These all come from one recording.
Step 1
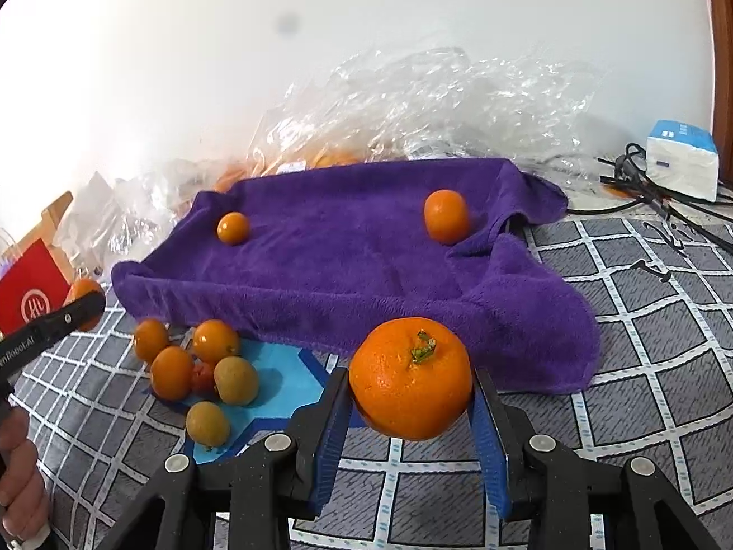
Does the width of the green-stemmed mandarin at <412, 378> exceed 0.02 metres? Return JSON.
{"answer": true}
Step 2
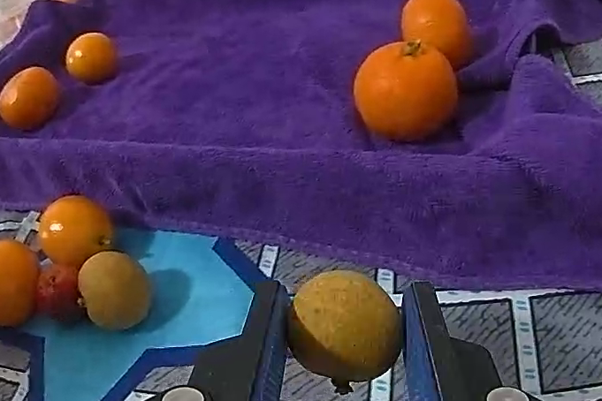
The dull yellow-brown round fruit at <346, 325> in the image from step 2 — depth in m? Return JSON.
{"answer_m": 0.106}
